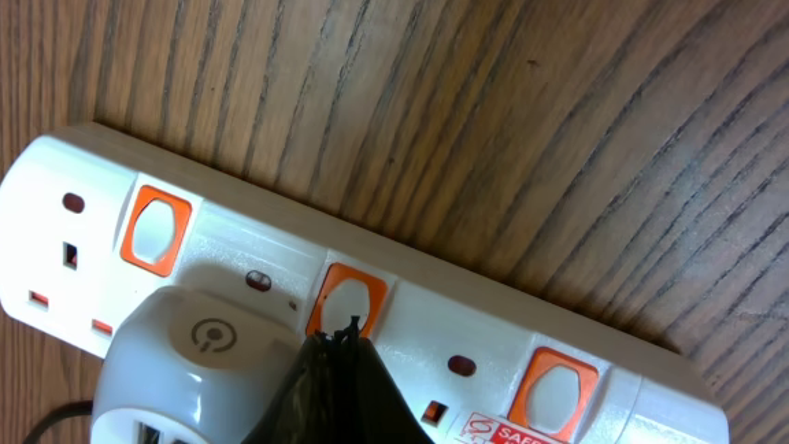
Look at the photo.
Moving straight along its axis, the tool tip reaches the level of the white socket strip after 1.3 inches.
Lining my fingers up with the white socket strip takes a sideways move of 3.2 inches to the left.
